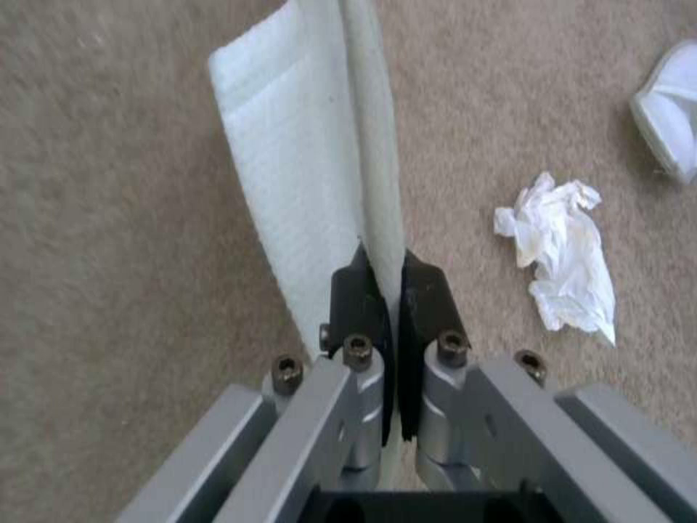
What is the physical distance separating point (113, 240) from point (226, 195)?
58 mm

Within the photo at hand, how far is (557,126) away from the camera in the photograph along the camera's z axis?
0.341 metres

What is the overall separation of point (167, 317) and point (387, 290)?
0.395ft

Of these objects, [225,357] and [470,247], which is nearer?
[225,357]

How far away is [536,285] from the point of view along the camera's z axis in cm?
25.9

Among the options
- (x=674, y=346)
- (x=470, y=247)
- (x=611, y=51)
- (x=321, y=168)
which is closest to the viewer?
(x=321, y=168)

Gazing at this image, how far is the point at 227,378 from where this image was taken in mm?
177

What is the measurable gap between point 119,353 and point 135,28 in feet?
0.456

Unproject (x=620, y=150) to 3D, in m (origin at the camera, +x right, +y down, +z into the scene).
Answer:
(0.287, -0.089, 0.375)

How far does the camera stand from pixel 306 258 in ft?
0.500

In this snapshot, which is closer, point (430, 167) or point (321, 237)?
point (321, 237)

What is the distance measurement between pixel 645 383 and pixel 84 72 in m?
0.438

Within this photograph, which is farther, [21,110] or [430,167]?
[430,167]

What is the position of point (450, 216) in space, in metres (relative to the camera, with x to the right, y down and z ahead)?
(0.073, -0.025, 0.260)

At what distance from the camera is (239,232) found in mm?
197

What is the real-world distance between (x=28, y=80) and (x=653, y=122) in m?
0.511

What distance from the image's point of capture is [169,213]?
0.608 ft

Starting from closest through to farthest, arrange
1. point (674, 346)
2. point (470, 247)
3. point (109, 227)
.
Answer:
point (109, 227) → point (470, 247) → point (674, 346)

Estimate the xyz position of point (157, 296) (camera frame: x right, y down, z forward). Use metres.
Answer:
(-0.096, 0.013, 0.174)

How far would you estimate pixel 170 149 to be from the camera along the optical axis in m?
0.193

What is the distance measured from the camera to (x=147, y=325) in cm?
16.9

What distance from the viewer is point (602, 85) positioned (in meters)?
0.394

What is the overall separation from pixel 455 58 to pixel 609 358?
22.8 cm
